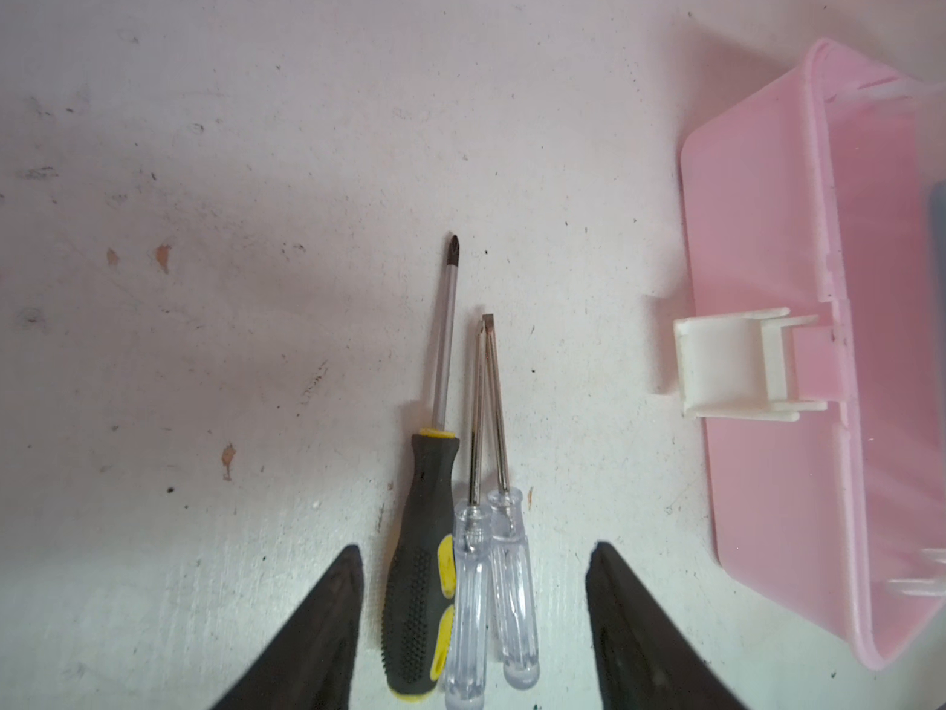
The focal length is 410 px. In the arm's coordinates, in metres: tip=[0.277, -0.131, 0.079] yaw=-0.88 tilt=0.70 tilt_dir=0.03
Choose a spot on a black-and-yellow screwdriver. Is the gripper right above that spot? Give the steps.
Black-and-yellow screwdriver: pixel (422, 575)
Spot straight below the gripper: (384, 495)
Gap right in the image: about 0.008 m
Gap up in the image: about -0.021 m
Image right, in the arm's axes = (cos(yaw), sin(yaw)) = (cos(-0.88), sin(-0.88)) = (0.637, -0.771)
Image up, in the arm's axes = (-sin(yaw), cos(yaw)) = (0.771, 0.637)
Move = gap right * image right + gap up * image up = 0.008 * (0.637, -0.771) + (-0.021) * (0.771, 0.637) = (-0.011, -0.020) m
Goal = tip + move = (0.277, -0.131) + (-0.011, -0.020) = (0.266, -0.151) m
Distance to move = sqrt((-0.011)^2 + (-0.020)^2) = 0.023 m
Lined up (within 0.02 m)? 0.023 >= 0.02, so no
